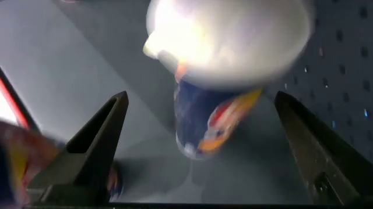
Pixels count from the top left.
the spot at pixel (192,190) depth (from camera): 0.225 m
distance camera to the spot at pixel (325,111): 0.210 m
lens-to-spot at pixel (137,151) distance: 0.246 m
further back: the spot at pixel (75,40) or the spot at pixel (57,125): the spot at pixel (75,40)
measured depth of the spot at pixel (150,116): 0.267 m
the spot at pixel (336,73) depth estimate: 0.176 m
